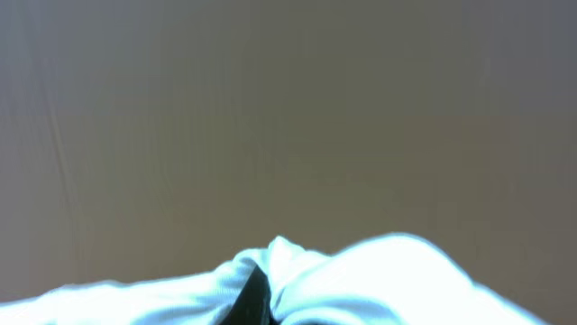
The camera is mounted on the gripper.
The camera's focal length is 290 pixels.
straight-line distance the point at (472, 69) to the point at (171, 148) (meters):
0.190
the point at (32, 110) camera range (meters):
0.202
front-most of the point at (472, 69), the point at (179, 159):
point at (472, 69)
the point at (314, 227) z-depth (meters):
0.199
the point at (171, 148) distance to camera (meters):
0.196
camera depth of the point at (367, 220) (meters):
0.194
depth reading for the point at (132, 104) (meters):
0.192
